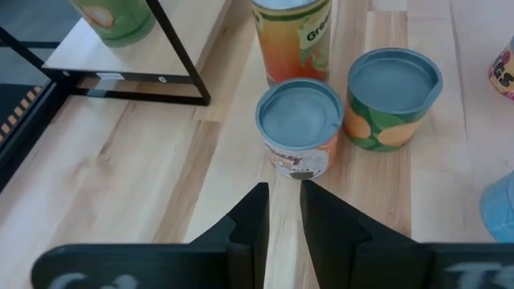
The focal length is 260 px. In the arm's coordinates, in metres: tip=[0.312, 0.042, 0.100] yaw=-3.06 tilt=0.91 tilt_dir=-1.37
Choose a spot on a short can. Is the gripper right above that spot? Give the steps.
Short can: pixel (299, 120)
Going straight down, the gripper lands at: (296, 245)
Error right in the image ≈ 0.012 m
Error up in the image ≈ 0.080 m
Image right, in the arm's axes = (cos(yaw), sin(yaw)) = (cos(-3.06), sin(-3.06)) = (-0.997, -0.082)
Image up, in the arm's axes = (-sin(yaw), cos(yaw)) = (0.082, -0.997)
Move = error right * image right + error up * image up = 0.012 * (-0.997, -0.082) + 0.080 * (0.082, -0.997) = (-0.005, -0.081) m
New position = tip + move = (0.312, 0.042) + (-0.005, -0.081) = (0.307, -0.039) m
Distance to move = sqrt((-0.005)^2 + (-0.081)^2) = 0.081 m
Lined up (within 0.02 m)? 0.081 >= 0.02, so no
